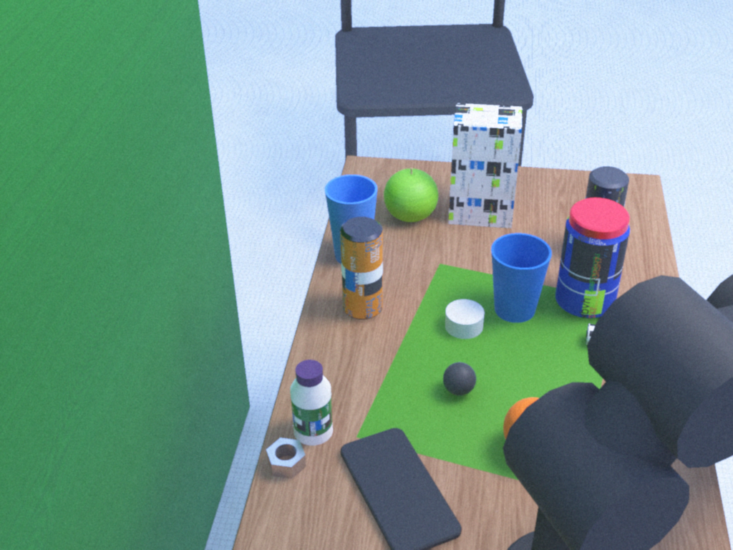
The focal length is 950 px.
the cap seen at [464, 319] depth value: 1.21 m
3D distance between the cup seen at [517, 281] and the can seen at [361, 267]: 0.20 m
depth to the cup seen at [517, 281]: 1.19 m
